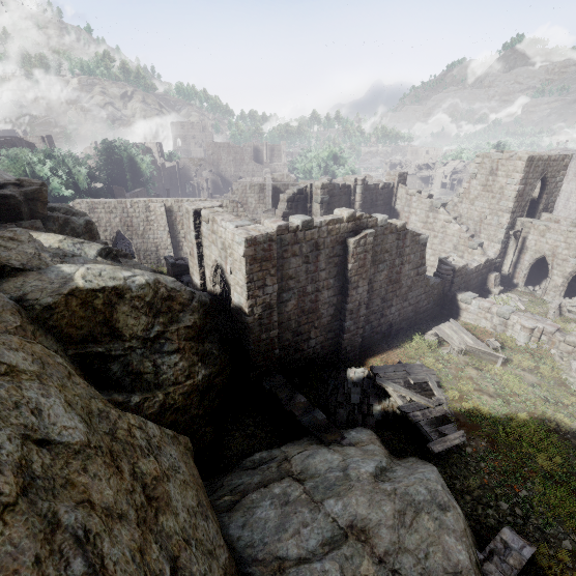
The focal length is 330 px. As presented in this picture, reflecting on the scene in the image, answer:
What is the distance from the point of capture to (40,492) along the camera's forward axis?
4.04 meters

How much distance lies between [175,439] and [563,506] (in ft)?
35.5

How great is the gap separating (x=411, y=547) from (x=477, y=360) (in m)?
11.8

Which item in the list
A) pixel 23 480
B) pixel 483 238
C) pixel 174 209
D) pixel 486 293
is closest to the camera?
pixel 23 480

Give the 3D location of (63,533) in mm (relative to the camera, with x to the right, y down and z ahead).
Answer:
(-2636, 2898, 3864)

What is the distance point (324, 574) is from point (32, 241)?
11.5 metres

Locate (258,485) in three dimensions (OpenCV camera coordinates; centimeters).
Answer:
(-82, 564, 919)

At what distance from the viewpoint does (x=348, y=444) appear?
10465 millimetres

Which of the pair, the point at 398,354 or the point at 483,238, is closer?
the point at 398,354

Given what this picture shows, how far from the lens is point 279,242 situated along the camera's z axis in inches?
487

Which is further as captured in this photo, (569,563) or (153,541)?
(569,563)

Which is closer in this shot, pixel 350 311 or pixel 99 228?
pixel 350 311

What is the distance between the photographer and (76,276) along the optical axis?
8970 millimetres

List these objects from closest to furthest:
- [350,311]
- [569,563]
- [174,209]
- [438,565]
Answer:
[438,565] < [569,563] < [350,311] < [174,209]

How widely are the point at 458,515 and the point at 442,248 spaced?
21815mm

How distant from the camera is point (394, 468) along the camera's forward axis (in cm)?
928

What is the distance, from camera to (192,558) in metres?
5.43

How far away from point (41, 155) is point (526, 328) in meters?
46.0

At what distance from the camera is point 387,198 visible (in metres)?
28.7

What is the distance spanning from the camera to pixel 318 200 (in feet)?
76.5

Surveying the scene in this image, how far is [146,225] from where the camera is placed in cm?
3223

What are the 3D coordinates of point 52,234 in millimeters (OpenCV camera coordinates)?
(-8496, -1891, 12482)

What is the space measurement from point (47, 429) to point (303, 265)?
9.96 metres
